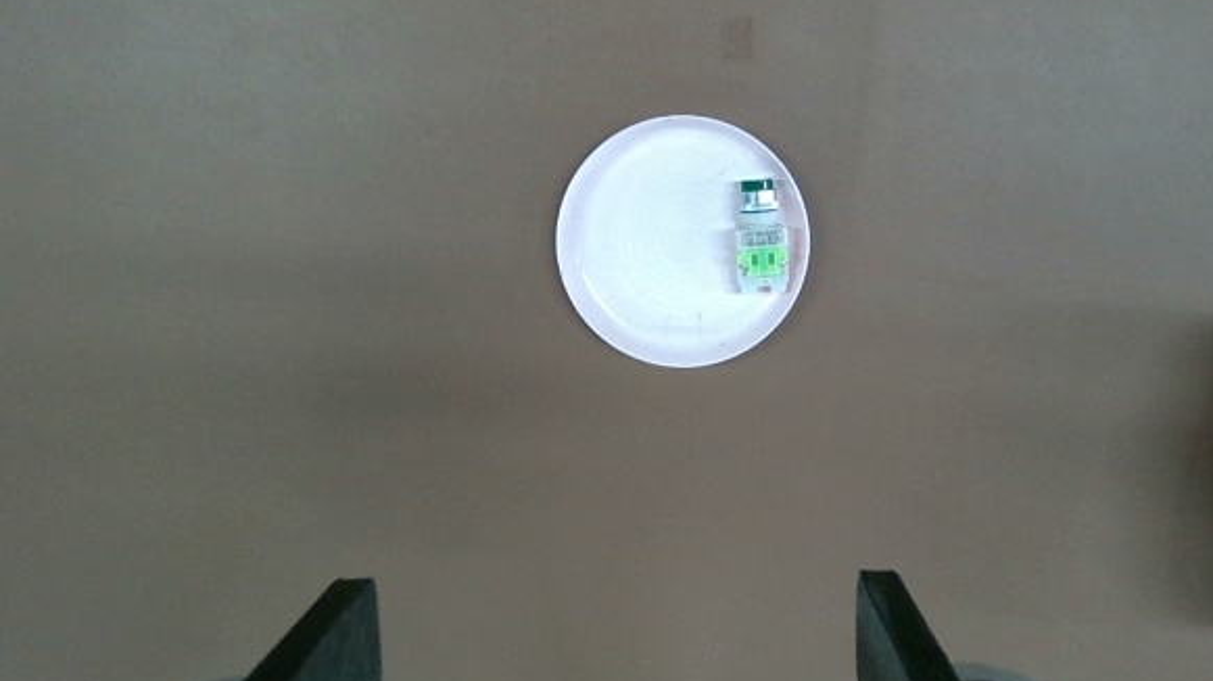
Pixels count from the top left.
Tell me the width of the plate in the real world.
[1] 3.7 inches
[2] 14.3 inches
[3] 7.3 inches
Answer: [3] 7.3 inches
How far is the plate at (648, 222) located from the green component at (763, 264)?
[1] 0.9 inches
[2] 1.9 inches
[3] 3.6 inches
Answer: [3] 3.6 inches
